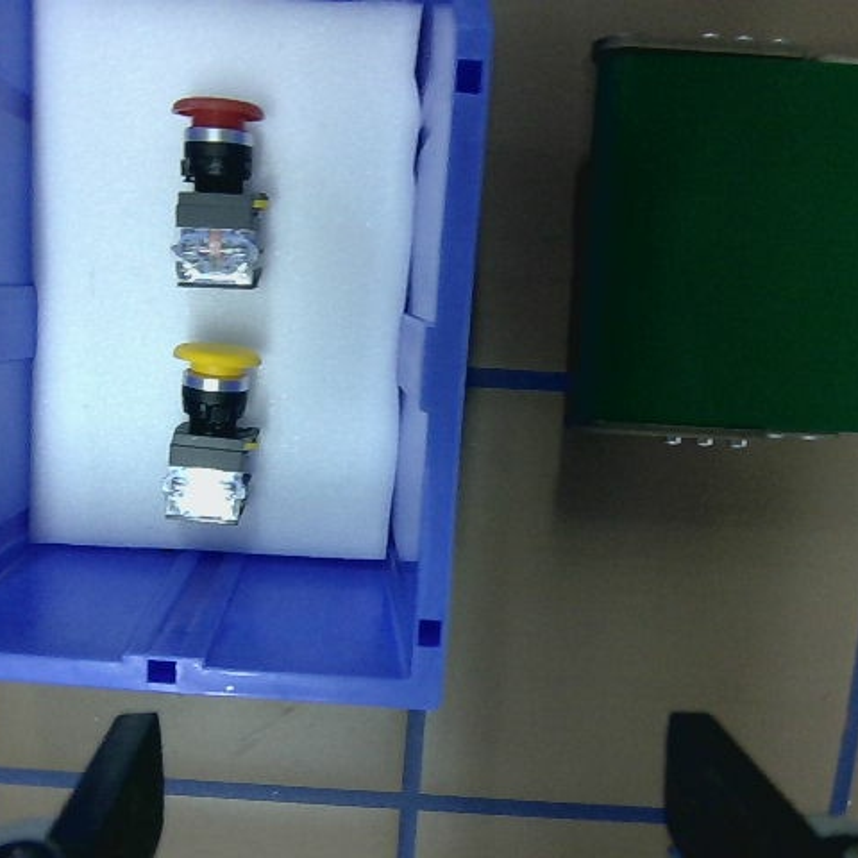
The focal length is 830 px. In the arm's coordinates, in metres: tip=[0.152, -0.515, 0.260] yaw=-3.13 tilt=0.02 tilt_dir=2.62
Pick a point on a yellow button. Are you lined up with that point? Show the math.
Yellow button: pixel (211, 358)
Spot straight below the gripper: (376, 490)
Gap right in the image: about -0.072 m
Gap up in the image: about 0.065 m
Image right, in the arm's axes = (cos(yaw), sin(yaw)) = (cos(-3.13), sin(-3.13)) = (-1.000, -0.012)
Image up, in the arm's axes = (-sin(yaw), cos(yaw)) = (0.012, -1.000)
Move = gap right * image right + gap up * image up = -0.072 * (-1.000, -0.012) + 0.065 * (0.012, -1.000) = (0.073, -0.064) m
Goal = tip + move = (0.152, -0.515) + (0.073, -0.064) = (0.225, -0.579) m
Length of the move = sqrt(0.073^2 + (-0.064)^2) = 0.097 m
Lined up (within 0.02 m)? 0.097 >= 0.02, so no
